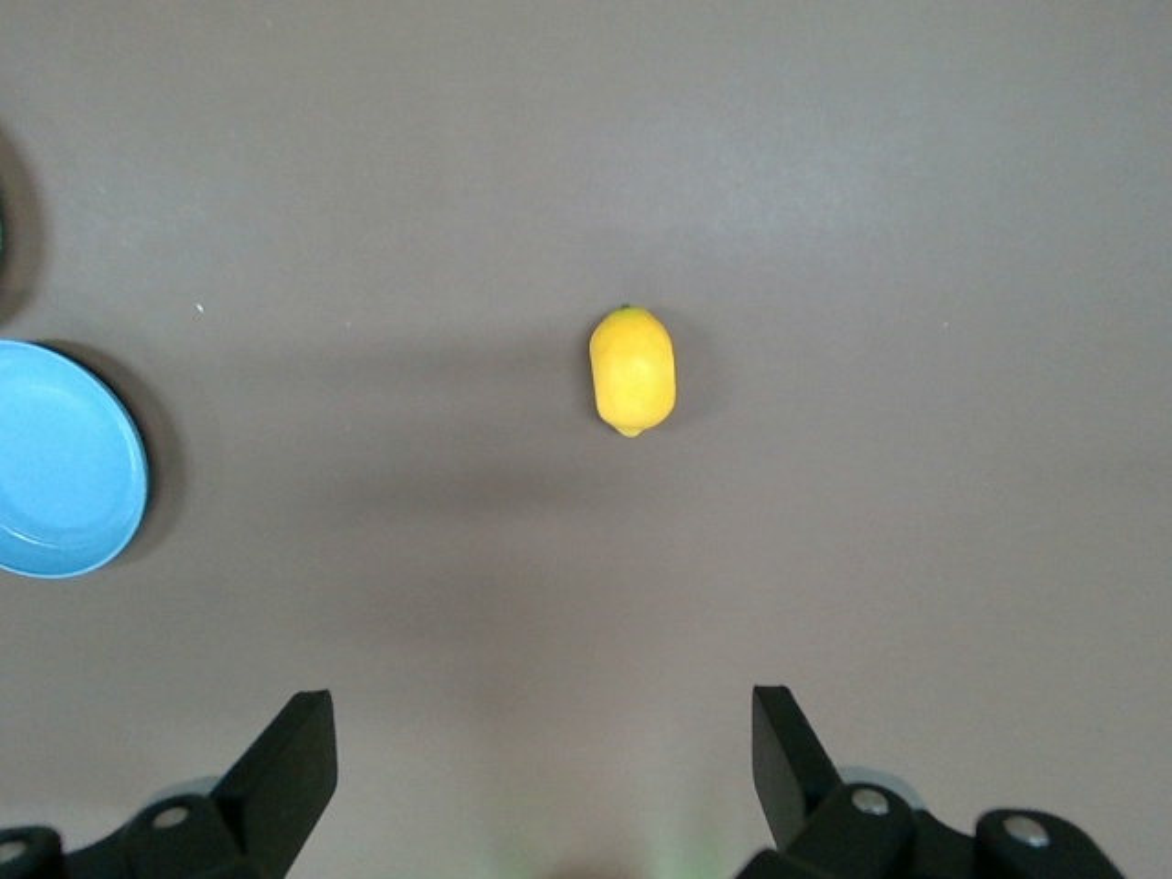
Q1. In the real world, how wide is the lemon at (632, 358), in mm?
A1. That'd be about 54mm.

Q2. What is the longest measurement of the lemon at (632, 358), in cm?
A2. Estimated 8.7cm.

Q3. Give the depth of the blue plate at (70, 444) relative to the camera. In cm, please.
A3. It's roughly 56.9cm from the lens.

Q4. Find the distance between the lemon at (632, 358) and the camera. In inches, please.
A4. The depth is 18.7in.

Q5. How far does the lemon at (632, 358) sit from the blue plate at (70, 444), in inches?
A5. 18.2in or so.

